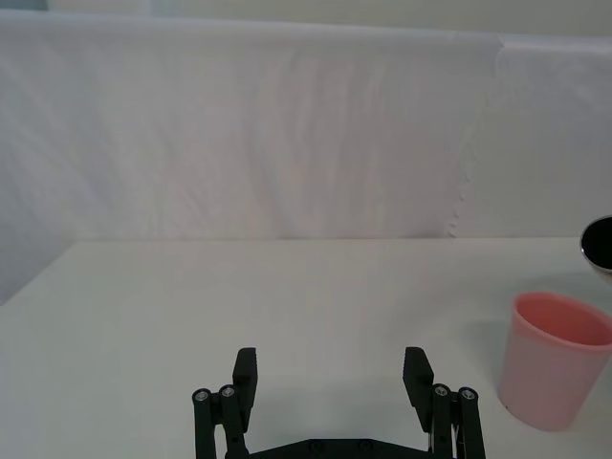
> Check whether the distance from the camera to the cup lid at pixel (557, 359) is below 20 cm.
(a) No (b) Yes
(a) No
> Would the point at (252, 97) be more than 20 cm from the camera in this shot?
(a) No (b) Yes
(b) Yes
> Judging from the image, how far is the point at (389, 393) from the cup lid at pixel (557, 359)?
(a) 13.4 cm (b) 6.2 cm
(a) 13.4 cm
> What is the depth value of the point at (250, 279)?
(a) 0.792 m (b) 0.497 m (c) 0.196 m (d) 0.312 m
(b) 0.497 m
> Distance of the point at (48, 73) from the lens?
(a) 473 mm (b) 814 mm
(a) 473 mm
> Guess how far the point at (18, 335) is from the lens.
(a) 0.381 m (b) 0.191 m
(a) 0.381 m
